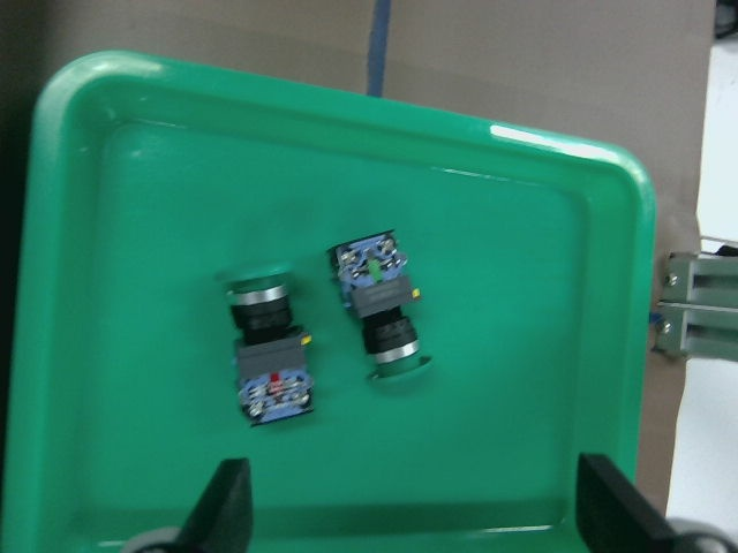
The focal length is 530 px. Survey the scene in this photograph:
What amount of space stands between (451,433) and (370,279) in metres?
0.112

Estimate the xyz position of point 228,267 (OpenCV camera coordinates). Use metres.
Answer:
(-0.076, -0.003, 0.275)

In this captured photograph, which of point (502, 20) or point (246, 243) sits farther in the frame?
point (502, 20)

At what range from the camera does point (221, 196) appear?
277mm

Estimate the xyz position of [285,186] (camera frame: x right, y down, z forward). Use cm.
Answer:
(-4.8, -4.7, 28.6)

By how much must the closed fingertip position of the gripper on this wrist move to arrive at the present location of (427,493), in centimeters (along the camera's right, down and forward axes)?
(1.9, 6.9, 15.2)

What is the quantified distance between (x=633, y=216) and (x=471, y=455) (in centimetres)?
17.2

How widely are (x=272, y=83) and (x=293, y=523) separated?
0.757 feet

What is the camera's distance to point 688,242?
1.175 feet

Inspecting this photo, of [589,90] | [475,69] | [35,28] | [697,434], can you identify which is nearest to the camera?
[35,28]

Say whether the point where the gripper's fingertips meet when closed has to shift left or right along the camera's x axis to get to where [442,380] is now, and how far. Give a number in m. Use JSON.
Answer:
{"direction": "right", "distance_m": 0.028}

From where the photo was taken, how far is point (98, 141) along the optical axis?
25.4cm

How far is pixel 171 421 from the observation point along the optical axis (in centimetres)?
27.3

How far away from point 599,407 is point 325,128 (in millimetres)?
232

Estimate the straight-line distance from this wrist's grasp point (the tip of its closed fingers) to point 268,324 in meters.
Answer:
0.121

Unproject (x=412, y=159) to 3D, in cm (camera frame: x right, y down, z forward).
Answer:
(2.1, -6.4, 30.0)

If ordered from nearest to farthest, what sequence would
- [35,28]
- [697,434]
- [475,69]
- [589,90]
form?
[35,28] → [475,69] → [589,90] → [697,434]

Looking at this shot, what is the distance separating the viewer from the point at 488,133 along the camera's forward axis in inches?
11.15

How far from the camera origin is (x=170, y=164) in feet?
0.884

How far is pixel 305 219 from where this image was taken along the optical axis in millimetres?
289

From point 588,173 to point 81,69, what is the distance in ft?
0.886

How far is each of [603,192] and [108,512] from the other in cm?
32.8

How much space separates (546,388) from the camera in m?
0.331

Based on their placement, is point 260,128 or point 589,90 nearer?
point 260,128

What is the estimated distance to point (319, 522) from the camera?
29.5 cm

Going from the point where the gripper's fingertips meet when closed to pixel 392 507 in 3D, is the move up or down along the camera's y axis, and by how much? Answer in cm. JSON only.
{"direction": "down", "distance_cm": 7.5}

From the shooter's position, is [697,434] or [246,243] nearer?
[246,243]
